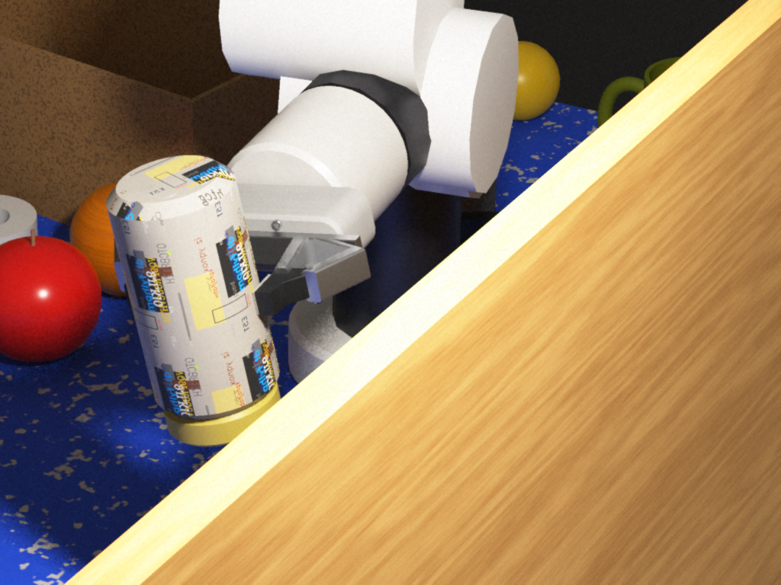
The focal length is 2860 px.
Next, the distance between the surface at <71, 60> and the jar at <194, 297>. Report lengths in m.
~0.54 m
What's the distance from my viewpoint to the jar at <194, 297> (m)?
~1.32 m
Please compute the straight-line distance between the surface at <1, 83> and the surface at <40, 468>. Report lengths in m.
~0.35 m
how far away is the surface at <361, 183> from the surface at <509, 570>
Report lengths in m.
~0.33 m
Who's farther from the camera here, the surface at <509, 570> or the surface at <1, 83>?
the surface at <1, 83>
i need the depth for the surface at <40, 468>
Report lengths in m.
~1.62 m
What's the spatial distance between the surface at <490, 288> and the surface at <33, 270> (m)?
~0.67 m
